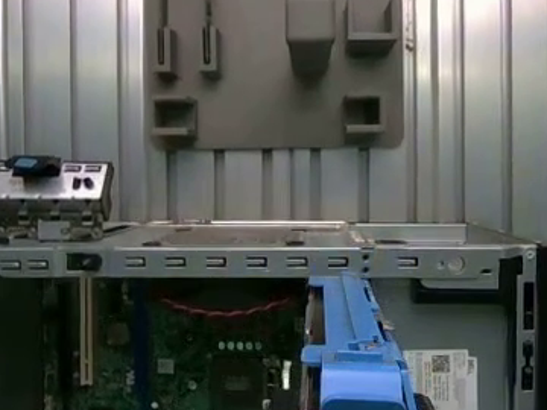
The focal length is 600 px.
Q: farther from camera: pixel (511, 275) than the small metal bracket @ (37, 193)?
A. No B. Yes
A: A
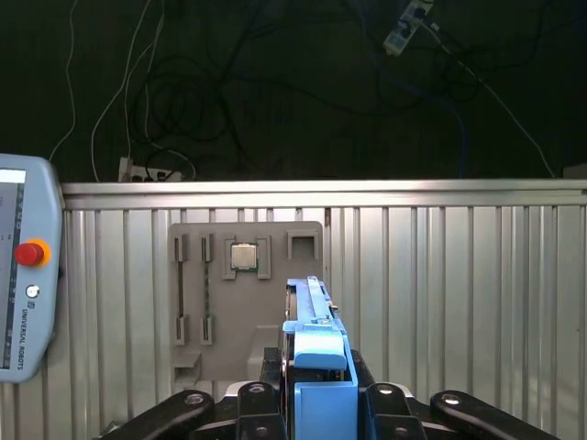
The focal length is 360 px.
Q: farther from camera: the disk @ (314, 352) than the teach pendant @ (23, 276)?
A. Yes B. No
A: B
